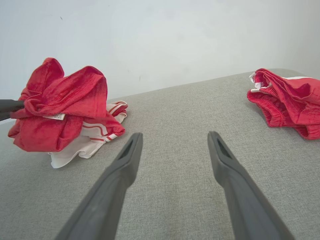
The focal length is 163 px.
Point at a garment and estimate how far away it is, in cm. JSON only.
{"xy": [64, 100], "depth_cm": 22.6}
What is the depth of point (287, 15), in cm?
51.4
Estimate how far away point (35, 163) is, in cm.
27.2
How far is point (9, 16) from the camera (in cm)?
48.0
